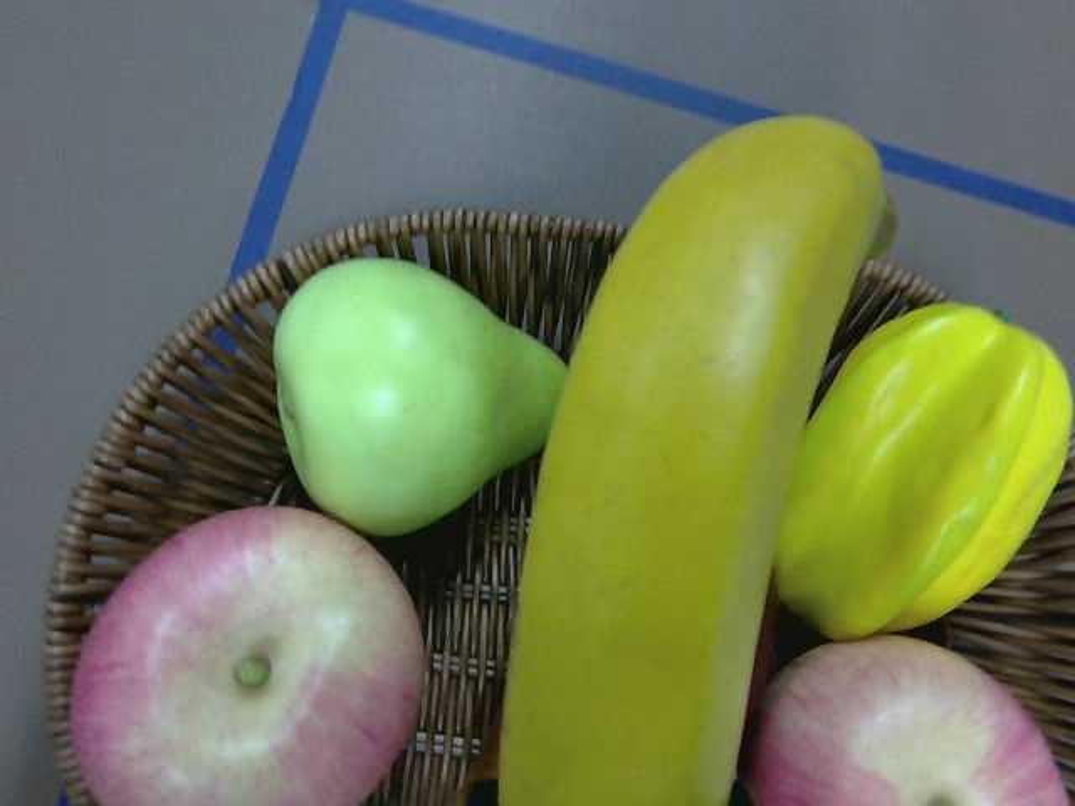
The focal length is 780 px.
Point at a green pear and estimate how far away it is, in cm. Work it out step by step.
Location: (412, 395)
Opposite edges: (279, 321), (497, 471)
Span in pixels = √((497 - 279)² + (471 - 321)²) = 265 px
Real span ≈ 6.9 cm
Depth = focal length · real span / span in pixels = 780 · 6.9 / 265 = 20.3 cm
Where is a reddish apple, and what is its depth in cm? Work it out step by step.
Location: (252, 664)
Opposite edges: (81, 656), (422, 656)
Span in pixels = 422 - 81 = 341 px
Real span ≈ 7.6 cm
Depth = focal length · real span / span in pixels = 780 · 7.6 / 341 = 17.4 cm
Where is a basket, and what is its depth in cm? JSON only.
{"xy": [188, 449], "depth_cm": 22.8}
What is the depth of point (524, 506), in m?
0.258
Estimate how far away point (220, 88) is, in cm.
27.2
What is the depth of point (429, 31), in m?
0.282
